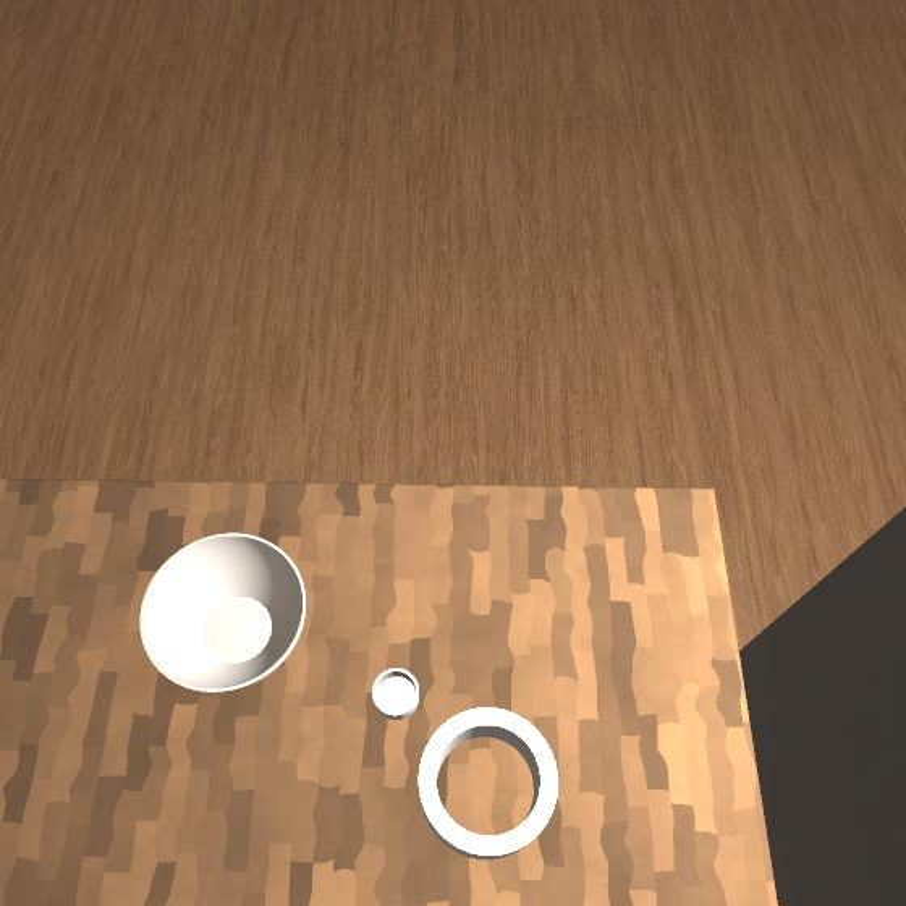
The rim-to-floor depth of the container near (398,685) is 1.6 cm.
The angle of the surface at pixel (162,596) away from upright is 24 deg.
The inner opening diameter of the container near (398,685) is 3.2 cm.
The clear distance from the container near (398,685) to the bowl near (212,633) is 7.1 cm.
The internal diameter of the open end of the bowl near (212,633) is 12.4 cm.
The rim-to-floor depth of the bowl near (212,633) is 5.5 cm.
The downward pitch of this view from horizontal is 62 deg.
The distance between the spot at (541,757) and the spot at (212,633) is 28.9 cm.
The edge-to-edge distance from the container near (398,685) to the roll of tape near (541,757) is 2.9 cm.
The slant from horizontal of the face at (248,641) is 0 deg.
